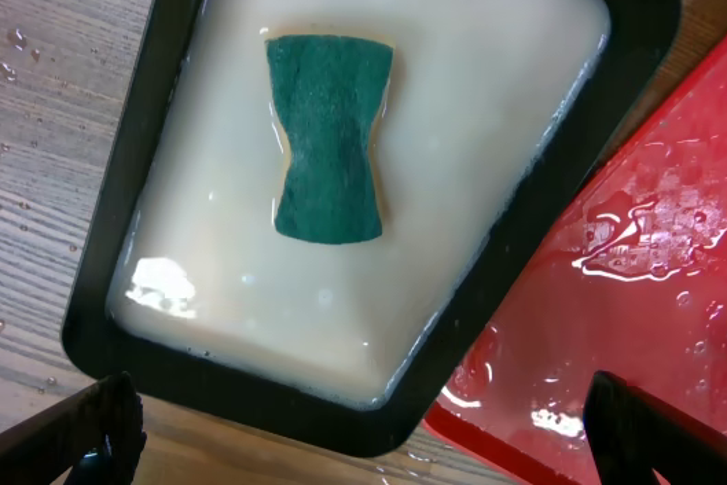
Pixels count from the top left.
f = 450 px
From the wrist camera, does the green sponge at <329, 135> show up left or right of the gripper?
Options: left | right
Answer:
left
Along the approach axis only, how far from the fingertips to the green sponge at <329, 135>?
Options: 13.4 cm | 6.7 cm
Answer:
13.4 cm
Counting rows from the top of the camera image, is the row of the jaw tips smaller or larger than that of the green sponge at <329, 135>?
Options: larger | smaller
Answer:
larger
